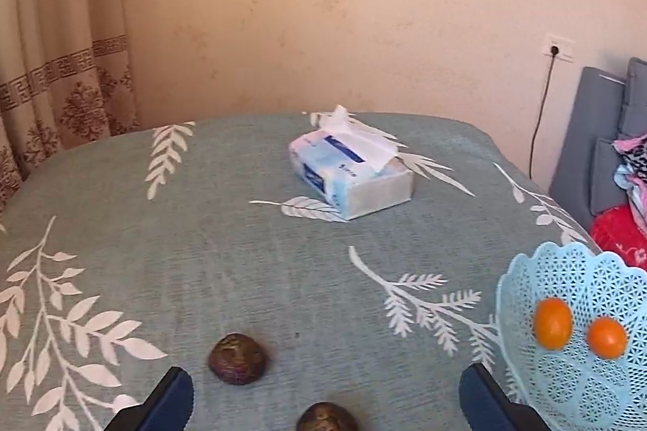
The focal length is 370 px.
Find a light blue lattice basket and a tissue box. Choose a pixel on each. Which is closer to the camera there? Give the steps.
Light blue lattice basket: pixel (574, 400), depth ≈ 22.7 cm
Tissue box: pixel (347, 183), depth ≈ 35.3 cm
Compare the depths: 22.7 < 35.3
Closer: light blue lattice basket
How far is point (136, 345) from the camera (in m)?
0.259
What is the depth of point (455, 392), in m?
0.243
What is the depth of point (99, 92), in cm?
61.6
